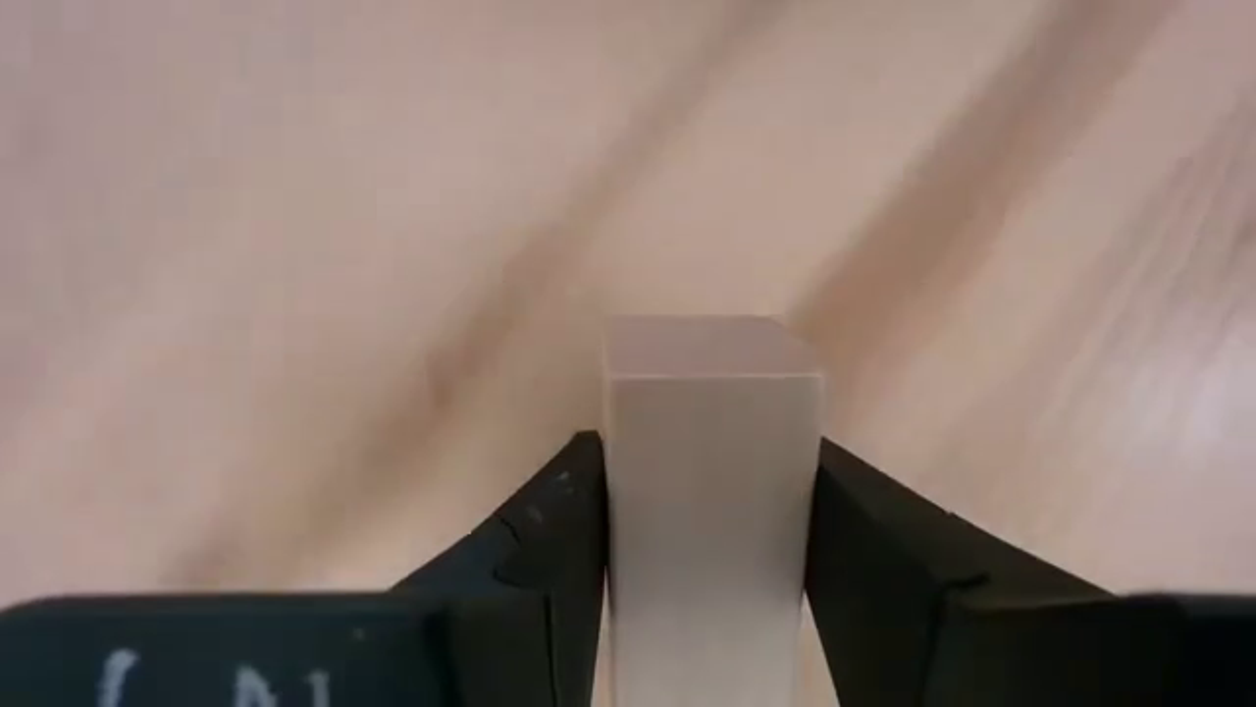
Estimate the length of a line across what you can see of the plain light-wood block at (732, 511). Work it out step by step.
Real span ≈ 2.8 cm
Endpoints: (611, 511), (809, 511)
Span in the image = 809 - 611 = 198 px
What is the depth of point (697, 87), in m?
0.125
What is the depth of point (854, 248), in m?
0.133
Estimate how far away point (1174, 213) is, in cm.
14.4
